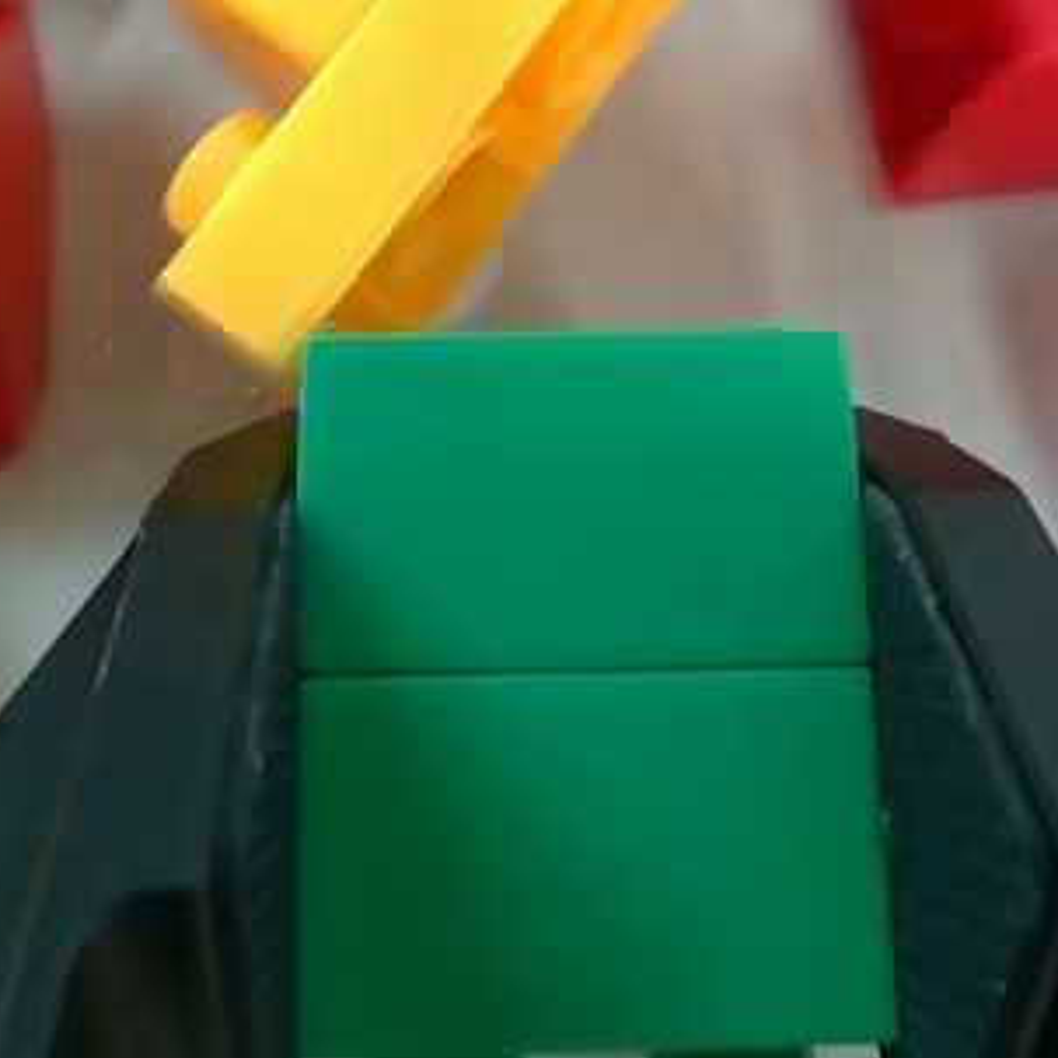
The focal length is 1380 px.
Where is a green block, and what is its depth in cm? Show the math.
Location: (546, 504)
Opposite edges: (302, 507), (857, 496)
Span in the image = √((857 − 302)² + (507 − 496)²) = 555 px
Physical span ≈ 3.2 cm
Distance = focal length × physical span / span in the image = 1380 × 3.2 / 555 = 8.0 cm
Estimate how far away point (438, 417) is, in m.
0.082
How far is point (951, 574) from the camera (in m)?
0.072
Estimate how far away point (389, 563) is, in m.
0.079
